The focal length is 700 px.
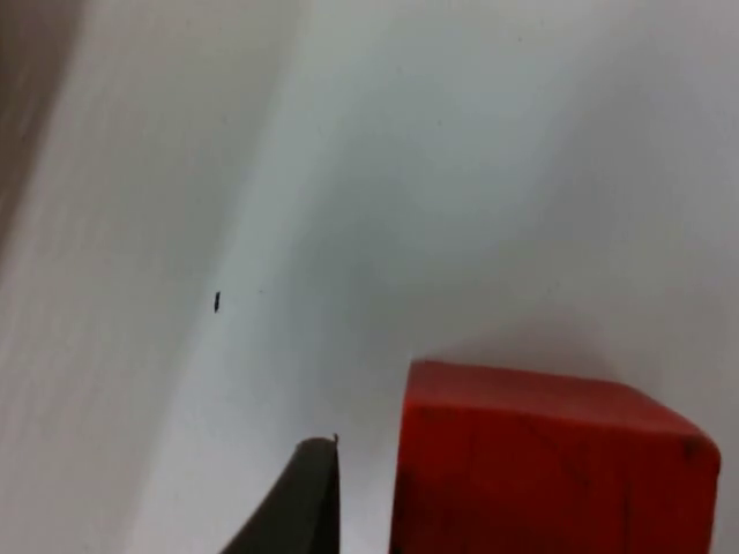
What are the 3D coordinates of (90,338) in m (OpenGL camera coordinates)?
(-0.066, -0.010, -0.169)

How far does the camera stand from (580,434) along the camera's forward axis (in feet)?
0.365

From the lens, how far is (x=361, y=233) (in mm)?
162

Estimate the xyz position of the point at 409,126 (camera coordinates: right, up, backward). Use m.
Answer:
(0.009, 0.039, -0.161)

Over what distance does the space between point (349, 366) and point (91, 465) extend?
66mm

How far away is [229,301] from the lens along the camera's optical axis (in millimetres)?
165

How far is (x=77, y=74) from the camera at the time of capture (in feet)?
0.549

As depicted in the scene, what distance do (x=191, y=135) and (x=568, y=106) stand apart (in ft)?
0.283

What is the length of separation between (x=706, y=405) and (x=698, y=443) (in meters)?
0.052

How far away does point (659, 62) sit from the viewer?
0.155 meters

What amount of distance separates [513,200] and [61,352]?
0.368 ft

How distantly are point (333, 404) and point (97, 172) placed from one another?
78 mm

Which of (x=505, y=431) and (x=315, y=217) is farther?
(x=315, y=217)

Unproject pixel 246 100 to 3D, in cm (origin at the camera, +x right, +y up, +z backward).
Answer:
(-2.8, 4.6, -16.4)

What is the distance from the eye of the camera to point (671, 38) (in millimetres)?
155

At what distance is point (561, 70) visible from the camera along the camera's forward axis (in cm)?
15.7

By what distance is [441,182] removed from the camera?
16.0 centimetres

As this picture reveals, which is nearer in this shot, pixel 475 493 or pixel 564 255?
pixel 475 493

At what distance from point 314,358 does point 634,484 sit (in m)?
0.078

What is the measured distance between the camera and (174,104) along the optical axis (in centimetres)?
16.5
